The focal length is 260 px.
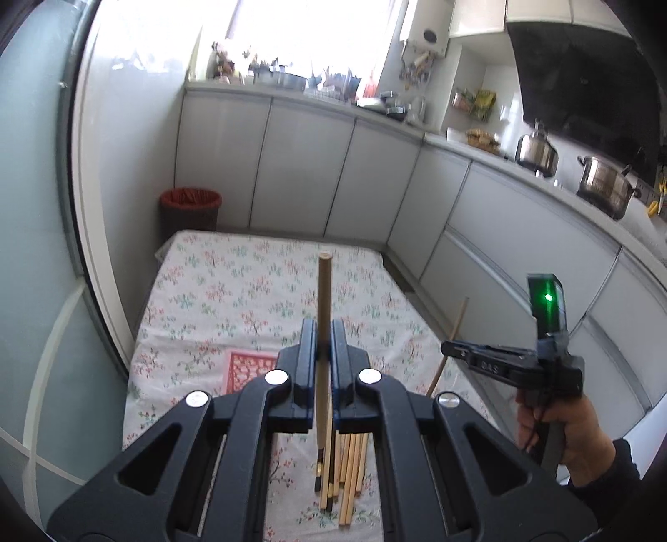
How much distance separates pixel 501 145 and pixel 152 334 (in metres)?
1.862

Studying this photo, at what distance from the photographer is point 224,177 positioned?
1066 millimetres

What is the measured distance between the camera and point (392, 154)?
1200 millimetres

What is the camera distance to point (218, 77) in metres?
1.089

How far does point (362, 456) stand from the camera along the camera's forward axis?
277mm

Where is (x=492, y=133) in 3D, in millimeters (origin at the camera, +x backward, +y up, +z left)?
(-1248, 849, -1119)

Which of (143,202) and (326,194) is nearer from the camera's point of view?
(143,202)

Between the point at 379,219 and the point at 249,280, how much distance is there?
1.019 meters

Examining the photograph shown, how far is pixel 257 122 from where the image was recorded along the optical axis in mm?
969

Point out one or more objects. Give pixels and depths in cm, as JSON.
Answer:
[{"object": "thick round wooden stick", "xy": [324, 317], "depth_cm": 10.7}, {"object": "floral-cloth tabletop", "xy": [217, 284], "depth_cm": 51.1}]

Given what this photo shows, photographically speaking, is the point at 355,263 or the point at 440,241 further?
the point at 440,241

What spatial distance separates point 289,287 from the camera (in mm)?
565

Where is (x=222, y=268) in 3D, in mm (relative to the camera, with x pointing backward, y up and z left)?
(-555, -12, 227)

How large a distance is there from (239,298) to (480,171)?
0.987 meters

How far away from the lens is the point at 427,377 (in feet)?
1.406

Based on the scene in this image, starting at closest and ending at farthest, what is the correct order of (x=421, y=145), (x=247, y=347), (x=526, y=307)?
1. (x=247, y=347)
2. (x=526, y=307)
3. (x=421, y=145)

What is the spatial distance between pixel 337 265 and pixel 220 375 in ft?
1.431

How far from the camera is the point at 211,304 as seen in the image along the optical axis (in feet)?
1.502
